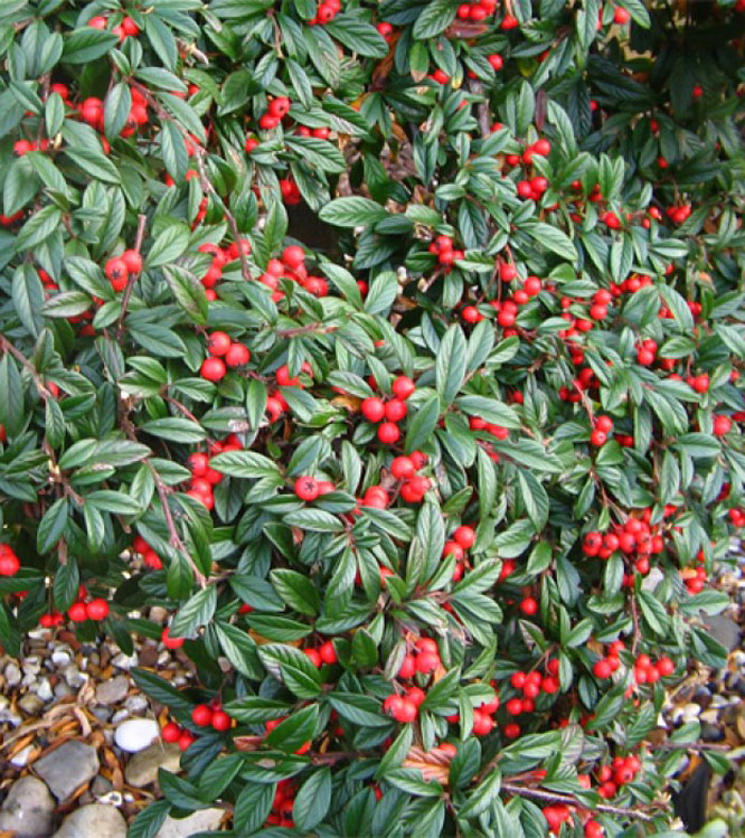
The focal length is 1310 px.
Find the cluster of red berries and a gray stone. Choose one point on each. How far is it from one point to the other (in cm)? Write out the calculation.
Cluster of red berries: pixel (407, 671), depth ≈ 63.2 cm
Gray stone: pixel (93, 822), depth ≈ 86.9 cm
Difference across the image ≈ 25.0 cm
Depth difference = 86.9 - 63.2 = 23.7 cm
Distance = sqrt(difference across the image^2 + depth difference^2) = sqrt(25.0^2 + 23.7^2) = 34.4 cm
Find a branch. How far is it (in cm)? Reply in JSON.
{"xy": [573, 801], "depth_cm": 65.6}
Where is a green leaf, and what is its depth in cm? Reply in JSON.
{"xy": [352, 212], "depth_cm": 74.4}
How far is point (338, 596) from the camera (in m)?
0.62
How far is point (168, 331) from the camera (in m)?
0.60
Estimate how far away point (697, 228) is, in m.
0.88
